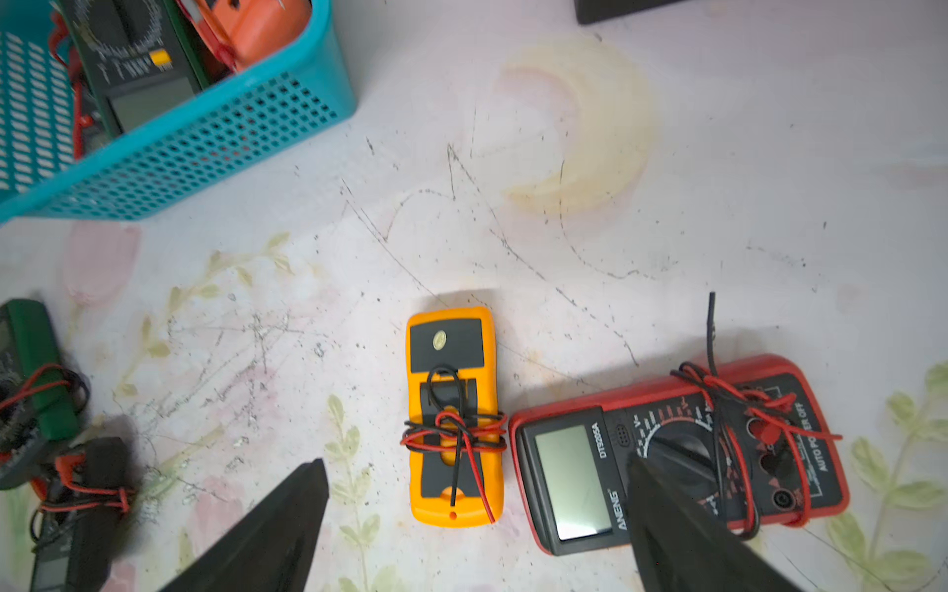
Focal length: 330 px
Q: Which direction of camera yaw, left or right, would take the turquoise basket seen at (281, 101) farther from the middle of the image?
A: right
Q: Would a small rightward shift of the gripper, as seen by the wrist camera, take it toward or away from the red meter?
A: toward
